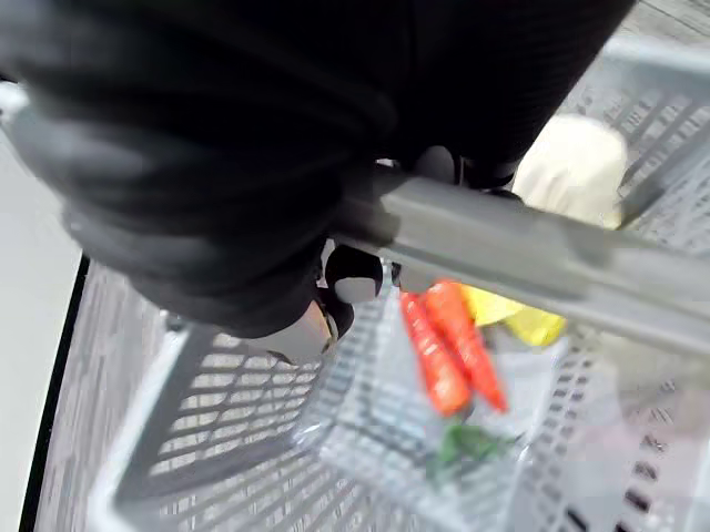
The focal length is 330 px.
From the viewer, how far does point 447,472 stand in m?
0.318

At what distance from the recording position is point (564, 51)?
0.062m

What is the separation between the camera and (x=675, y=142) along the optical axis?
210 millimetres

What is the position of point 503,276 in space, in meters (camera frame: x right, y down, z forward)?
(0.035, -0.001, 0.076)

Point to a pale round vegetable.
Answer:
(571, 166)

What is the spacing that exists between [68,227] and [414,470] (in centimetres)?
35.5

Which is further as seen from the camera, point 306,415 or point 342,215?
point 306,415

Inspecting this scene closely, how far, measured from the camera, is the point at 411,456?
0.335 metres

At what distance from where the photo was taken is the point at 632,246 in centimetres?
7.0

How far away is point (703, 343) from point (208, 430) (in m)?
0.261

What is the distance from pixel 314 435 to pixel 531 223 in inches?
13.56

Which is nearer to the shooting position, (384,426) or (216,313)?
(216,313)

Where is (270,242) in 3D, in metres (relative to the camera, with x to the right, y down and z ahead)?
(-0.014, -0.007, 0.060)

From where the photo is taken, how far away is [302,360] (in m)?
0.109

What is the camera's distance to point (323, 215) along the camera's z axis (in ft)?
0.219

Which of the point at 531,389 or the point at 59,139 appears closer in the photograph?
the point at 59,139

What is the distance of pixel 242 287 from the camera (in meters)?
0.066

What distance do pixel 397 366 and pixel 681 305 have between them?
1.012 ft
